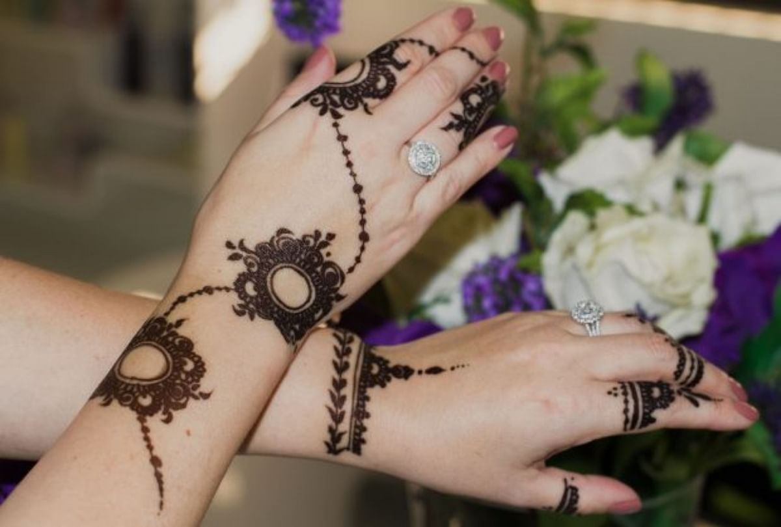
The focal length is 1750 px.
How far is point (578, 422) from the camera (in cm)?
75.9
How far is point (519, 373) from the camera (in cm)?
77.9
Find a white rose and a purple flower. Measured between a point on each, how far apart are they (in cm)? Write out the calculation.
White rose: pixel (633, 267), depth ≈ 79.9 cm
Purple flower: pixel (682, 105), depth ≈ 94.0 cm
Offset across the image ≈ 9.8 cm
Depth offset = 94.0 - 79.9 = 14.1 cm
Distance = √(offset across the image² + depth offset²) = √(9.8² + 14.1²) = 17.2 cm
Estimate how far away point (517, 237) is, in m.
0.870
